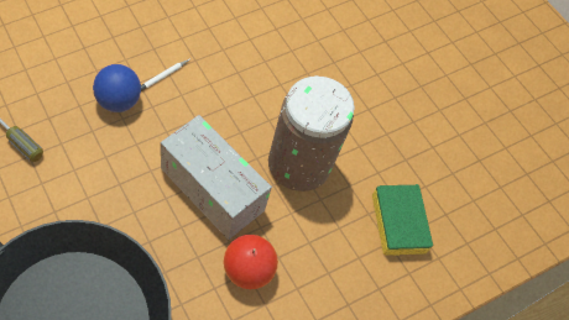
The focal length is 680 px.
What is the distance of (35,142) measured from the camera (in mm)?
888

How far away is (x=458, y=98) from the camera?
1046 millimetres

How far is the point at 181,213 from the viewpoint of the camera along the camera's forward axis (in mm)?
888

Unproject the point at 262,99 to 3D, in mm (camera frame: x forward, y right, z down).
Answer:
(995, -33, -88)

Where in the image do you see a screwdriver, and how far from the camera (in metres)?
(17,137), 0.881 metres

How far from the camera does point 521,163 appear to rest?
1.005 m

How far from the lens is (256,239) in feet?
2.710

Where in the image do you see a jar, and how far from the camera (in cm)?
[311, 132], 80.4 cm

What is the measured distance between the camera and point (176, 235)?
87.2 centimetres

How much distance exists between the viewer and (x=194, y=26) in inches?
41.07

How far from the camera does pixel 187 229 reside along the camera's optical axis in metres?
0.879
